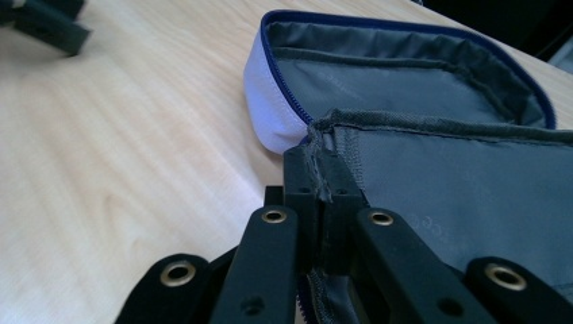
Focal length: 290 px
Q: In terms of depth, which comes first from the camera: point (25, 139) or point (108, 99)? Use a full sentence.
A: Looking at point (25, 139) and point (108, 99), what sits nearer the lens is point (25, 139).
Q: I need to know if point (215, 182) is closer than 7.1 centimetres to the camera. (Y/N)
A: N
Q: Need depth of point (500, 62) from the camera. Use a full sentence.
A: Along the camera's viewing axis, point (500, 62) is 24.0 centimetres out.
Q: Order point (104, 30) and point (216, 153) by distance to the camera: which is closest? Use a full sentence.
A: Comparing how far point (104, 30) and point (216, 153) are from the camera, the nearer is point (216, 153).
